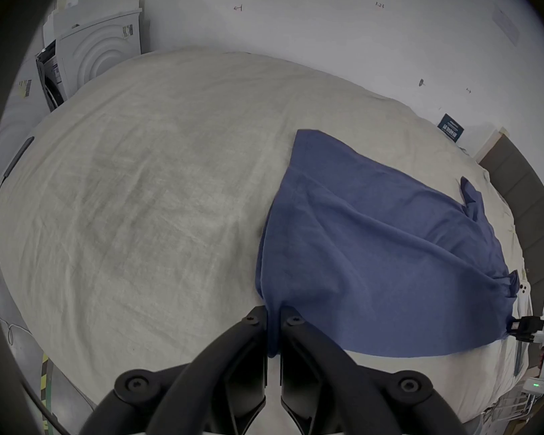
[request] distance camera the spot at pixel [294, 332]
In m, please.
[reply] 0.076 metres.
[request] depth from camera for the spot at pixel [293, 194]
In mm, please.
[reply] 215 millimetres.
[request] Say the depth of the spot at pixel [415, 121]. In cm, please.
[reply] 58.0 centimetres.
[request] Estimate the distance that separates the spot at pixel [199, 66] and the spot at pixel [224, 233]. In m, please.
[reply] 0.626 metres.
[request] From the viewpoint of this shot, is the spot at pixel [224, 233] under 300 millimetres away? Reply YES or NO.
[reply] YES.
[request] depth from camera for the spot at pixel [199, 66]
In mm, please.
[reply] 471 millimetres.
